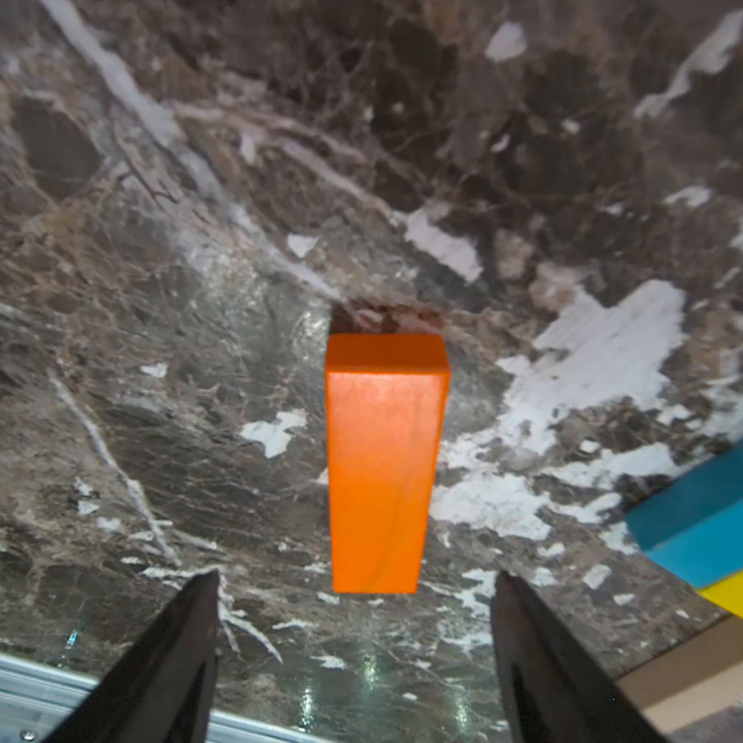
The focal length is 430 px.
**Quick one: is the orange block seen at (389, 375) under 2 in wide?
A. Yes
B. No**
A.

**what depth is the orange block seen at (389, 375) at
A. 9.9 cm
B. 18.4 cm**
A.

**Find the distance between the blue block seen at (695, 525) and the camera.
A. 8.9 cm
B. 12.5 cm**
B.

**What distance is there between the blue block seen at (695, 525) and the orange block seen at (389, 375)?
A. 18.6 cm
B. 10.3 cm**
B.

